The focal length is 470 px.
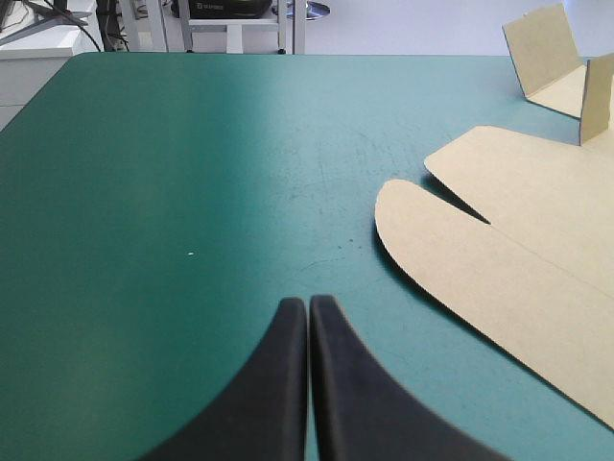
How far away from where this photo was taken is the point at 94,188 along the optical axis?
0.44 meters

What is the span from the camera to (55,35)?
1162mm

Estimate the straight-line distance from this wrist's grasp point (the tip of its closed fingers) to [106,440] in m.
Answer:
0.21

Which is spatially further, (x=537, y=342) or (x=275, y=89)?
(x=275, y=89)

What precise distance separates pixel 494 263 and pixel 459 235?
38 mm

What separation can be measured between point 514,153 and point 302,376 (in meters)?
0.50

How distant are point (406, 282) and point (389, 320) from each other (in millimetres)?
41

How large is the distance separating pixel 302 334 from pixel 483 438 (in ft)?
0.79

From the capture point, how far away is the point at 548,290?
1.225ft

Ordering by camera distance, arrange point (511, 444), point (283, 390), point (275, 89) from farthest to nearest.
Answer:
point (275, 89)
point (511, 444)
point (283, 390)

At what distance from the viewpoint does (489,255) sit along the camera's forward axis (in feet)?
1.31

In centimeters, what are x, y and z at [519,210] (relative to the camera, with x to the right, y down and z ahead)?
(20.2, 0.4, 44.7)

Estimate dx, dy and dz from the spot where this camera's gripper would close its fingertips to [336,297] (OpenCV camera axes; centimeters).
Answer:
(2.3, 3.7, 23.7)

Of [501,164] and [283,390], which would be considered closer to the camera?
[283,390]

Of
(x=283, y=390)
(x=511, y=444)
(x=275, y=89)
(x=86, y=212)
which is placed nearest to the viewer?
(x=283, y=390)

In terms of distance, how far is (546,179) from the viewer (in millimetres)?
487

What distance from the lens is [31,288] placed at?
1.147 ft

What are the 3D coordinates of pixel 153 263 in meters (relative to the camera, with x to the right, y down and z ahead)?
(-0.117, 0.045, 0.374)

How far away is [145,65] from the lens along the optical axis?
65.3 cm

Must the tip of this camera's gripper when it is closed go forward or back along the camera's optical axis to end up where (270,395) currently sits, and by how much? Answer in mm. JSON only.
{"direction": "back", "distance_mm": 45}

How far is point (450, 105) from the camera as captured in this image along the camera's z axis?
1.991 feet

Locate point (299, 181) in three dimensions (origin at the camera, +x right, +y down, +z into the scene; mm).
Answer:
(-3, -24, 465)

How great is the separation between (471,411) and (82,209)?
344mm

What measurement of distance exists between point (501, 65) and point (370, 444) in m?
0.75

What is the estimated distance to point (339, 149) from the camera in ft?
1.69

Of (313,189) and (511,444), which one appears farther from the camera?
(313,189)

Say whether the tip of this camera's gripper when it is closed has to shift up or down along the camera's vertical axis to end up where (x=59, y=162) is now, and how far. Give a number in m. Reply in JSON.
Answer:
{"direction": "up", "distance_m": 0.075}
